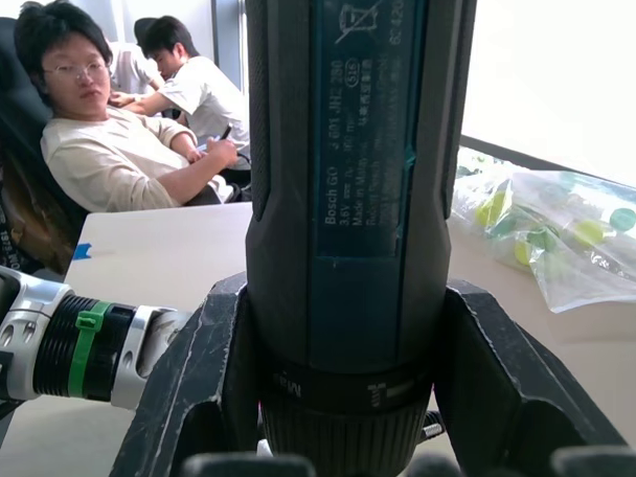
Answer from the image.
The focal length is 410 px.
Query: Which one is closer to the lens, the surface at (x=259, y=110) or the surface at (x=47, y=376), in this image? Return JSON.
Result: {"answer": "surface at (x=259, y=110)"}
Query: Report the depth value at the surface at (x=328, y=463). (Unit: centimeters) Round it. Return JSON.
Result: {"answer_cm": 8}
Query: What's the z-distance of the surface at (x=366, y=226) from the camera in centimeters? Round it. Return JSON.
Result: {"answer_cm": 6}
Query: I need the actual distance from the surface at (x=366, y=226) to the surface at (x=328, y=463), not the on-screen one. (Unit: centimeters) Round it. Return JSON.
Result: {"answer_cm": 5}
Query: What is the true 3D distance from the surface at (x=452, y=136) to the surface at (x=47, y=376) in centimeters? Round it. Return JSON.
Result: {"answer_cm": 23}
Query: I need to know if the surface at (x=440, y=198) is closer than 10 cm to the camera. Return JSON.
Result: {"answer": true}
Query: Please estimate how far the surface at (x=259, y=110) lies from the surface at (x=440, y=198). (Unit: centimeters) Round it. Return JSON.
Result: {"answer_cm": 3}
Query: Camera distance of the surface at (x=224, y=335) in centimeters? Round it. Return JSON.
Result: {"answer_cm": 7}
